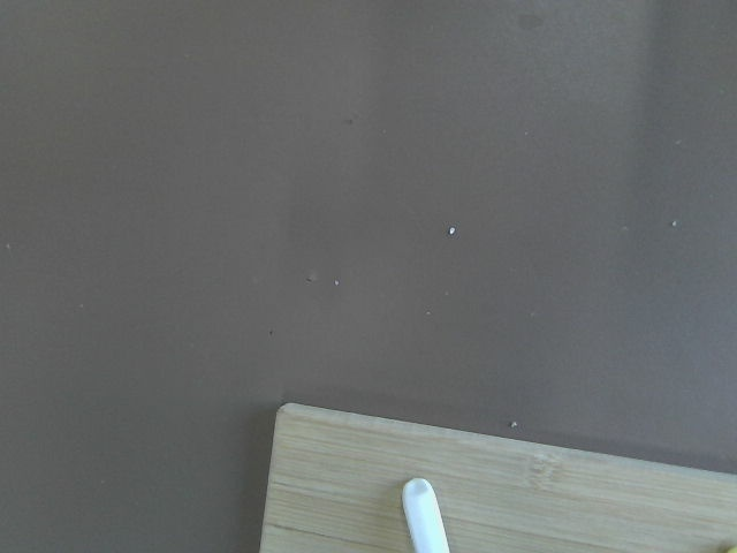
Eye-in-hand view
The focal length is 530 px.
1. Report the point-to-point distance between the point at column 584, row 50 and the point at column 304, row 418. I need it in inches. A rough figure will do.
Taking depth into account, the point at column 584, row 50 and the point at column 304, row 418 are 10 in apart.
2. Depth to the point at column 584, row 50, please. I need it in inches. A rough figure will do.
In camera coordinates, the point at column 584, row 50 has a depth of 11 in.
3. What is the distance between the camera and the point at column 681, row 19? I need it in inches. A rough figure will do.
The distance from the camera to the point at column 681, row 19 is 11 in.
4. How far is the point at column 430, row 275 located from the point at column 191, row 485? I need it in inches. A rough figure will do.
The actual distance between the point at column 430, row 275 and the point at column 191, row 485 is close to 8 in.
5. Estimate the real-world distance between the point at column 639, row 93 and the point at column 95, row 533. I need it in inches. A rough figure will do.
distance from the point at column 639, row 93 to the point at column 95, row 533 is roughly 16 in
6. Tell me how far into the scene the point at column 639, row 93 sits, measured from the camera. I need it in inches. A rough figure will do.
The distance from the camera to the point at column 639, row 93 is 11 in.
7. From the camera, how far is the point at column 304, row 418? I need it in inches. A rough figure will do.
Along the camera's viewing axis, the point at column 304, row 418 is 12 in out.
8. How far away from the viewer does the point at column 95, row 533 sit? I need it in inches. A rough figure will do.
The distance between the lens and the point at column 95, row 533 is 13 in.
